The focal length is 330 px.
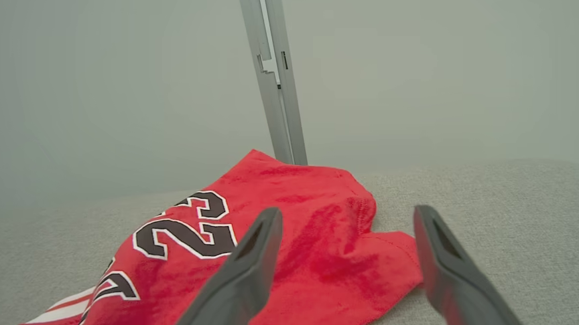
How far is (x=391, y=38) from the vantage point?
1.727 ft

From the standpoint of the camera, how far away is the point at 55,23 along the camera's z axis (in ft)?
2.053

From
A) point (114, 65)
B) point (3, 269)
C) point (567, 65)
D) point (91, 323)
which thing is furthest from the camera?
point (114, 65)

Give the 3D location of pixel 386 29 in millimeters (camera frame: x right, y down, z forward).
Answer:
(154, -212, 525)

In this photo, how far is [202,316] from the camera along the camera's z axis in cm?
7.1

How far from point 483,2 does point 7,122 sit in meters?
0.905

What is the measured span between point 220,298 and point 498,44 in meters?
0.587

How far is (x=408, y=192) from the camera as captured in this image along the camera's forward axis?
364 mm

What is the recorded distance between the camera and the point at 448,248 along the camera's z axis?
84mm

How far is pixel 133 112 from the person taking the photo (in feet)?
2.187

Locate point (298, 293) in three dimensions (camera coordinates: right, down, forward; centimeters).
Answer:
(0.7, 10.1, 24.8)

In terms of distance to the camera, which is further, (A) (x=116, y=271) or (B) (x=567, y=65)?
(B) (x=567, y=65)

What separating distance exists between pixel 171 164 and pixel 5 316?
41.7 centimetres

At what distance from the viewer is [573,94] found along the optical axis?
496mm

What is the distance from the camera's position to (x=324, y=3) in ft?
1.749

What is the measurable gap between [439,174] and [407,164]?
0.198 m

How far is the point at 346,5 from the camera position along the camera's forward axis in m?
0.526

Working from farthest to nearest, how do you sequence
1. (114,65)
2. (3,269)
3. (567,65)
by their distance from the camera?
(114,65) → (567,65) → (3,269)

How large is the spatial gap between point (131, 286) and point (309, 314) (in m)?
0.121

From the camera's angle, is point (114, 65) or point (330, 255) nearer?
point (330, 255)

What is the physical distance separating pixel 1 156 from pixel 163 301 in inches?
29.60

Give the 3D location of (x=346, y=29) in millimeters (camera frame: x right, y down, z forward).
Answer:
(92, -212, 538)

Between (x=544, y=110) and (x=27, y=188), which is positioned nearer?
(x=544, y=110)
